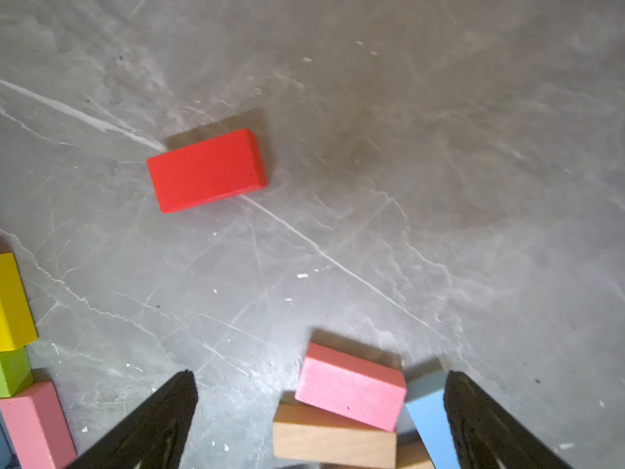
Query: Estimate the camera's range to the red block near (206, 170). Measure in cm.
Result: 14.5 centimetres
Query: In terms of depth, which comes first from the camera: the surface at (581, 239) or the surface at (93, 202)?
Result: the surface at (581, 239)
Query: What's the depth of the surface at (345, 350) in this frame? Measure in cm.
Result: 16.8 centimetres
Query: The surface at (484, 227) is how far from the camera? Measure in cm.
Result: 14.8 centimetres
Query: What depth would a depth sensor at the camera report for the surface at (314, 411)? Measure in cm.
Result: 17.1 centimetres
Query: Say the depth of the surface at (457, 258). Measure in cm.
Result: 15.1 centimetres
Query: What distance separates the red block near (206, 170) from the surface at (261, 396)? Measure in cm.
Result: 14.2 centimetres
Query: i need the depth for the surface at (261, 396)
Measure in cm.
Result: 17.9 centimetres
